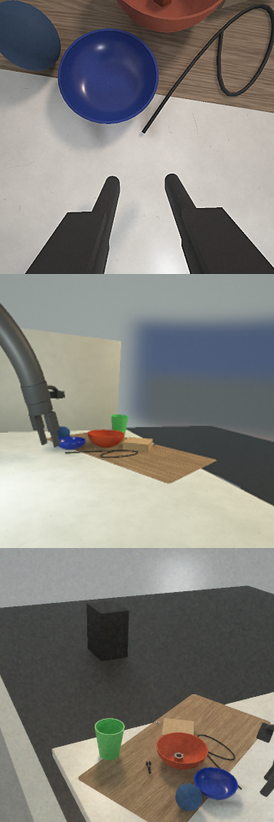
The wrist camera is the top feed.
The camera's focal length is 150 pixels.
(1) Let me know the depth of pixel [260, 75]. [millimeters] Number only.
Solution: 209
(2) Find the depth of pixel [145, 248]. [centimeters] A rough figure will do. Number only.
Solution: 18
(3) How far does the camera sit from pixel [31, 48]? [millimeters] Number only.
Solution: 149
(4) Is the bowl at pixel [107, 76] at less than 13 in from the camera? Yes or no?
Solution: Yes
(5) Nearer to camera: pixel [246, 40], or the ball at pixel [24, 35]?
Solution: ball at pixel [24, 35]
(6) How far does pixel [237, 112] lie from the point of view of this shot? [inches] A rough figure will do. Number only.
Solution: 8
